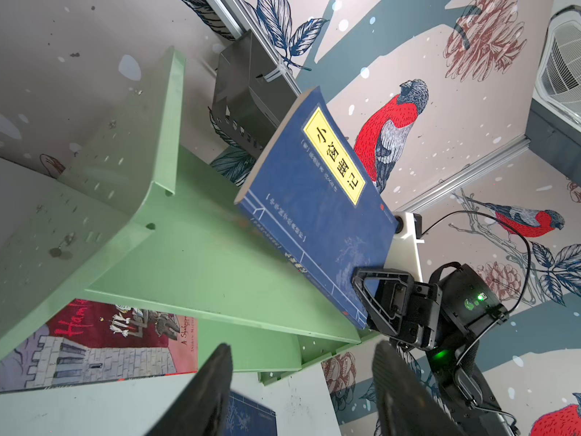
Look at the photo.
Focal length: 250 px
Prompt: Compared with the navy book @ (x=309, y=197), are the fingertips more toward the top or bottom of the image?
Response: Bottom.

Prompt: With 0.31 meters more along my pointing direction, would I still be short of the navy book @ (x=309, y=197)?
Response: Nope.

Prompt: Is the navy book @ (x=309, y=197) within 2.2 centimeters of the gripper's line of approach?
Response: Yep.

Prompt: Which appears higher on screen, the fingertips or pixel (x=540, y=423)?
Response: The fingertips.

